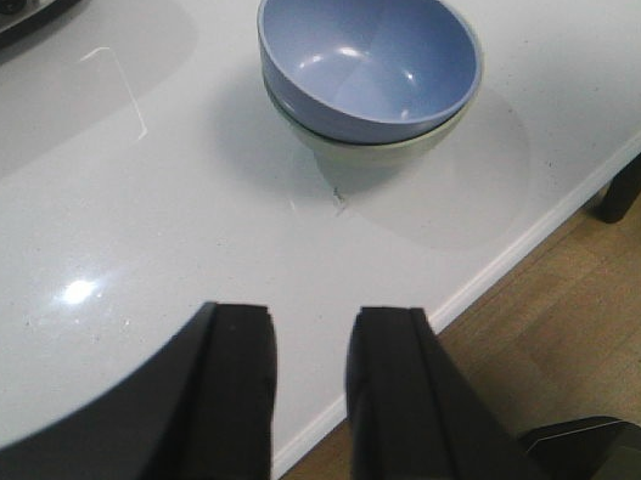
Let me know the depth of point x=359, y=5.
Around 39.5 centimetres.
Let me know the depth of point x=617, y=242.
Around 119.2 centimetres.
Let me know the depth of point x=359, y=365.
Around 9.9 centimetres.
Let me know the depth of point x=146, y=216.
Around 38.7 centimetres.
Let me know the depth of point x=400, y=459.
Around 7.6 centimetres.
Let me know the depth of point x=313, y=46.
Around 39.6 centimetres.
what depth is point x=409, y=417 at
Around 8.4 centimetres.
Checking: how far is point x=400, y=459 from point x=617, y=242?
Around 125.5 centimetres.
